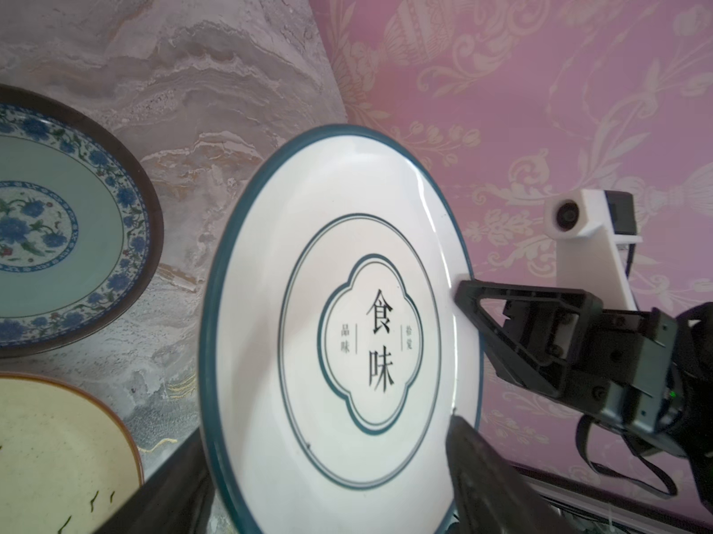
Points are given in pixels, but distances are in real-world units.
| line length the point at <452, 407> to the point at <426, 262> | 8.5 centimeters |
| camera range to the point at <26, 189> | 17.7 centimeters |
| farther item, the point at <392, 353> vs the point at <288, 72> | the point at <288, 72> |
| depth of the point at <102, 161> | 20.5 centimeters |
| the point at <426, 262> depth | 18.5 centimeters |
| farther one between the point at <452, 407> and the point at <161, 447> | the point at <161, 447> |
